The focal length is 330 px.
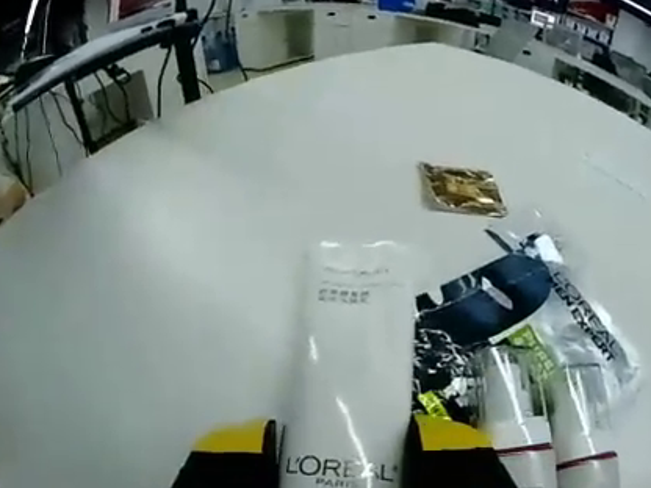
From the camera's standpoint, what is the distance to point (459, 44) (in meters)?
2.291

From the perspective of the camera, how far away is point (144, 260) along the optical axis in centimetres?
19.5

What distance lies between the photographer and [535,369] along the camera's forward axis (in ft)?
0.364

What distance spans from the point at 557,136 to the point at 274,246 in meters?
0.400

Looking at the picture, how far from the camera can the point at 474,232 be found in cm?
20.4

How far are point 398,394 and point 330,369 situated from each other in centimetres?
2.7

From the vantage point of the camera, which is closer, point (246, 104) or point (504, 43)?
point (246, 104)

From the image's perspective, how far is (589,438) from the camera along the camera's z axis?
0.248 ft

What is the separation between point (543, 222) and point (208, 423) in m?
0.254

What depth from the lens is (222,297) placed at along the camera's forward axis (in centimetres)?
17.1

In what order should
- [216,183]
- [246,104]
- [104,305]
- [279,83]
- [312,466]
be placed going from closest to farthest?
[312,466] < [104,305] < [216,183] < [246,104] < [279,83]

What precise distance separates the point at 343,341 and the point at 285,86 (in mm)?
421

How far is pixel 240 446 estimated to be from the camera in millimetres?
80

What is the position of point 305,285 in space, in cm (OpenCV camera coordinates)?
(-1.0, 2.1, 16.8)

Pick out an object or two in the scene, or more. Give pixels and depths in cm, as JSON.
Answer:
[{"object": "round white table", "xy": [146, 307], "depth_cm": 16.7}, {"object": "small gold sachet", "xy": [462, 188], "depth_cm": 23.9}]

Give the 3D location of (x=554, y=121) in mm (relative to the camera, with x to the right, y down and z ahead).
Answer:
(346, -201, 395)

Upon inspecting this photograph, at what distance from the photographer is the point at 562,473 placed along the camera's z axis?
0.232 feet

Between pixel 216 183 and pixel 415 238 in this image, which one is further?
pixel 216 183
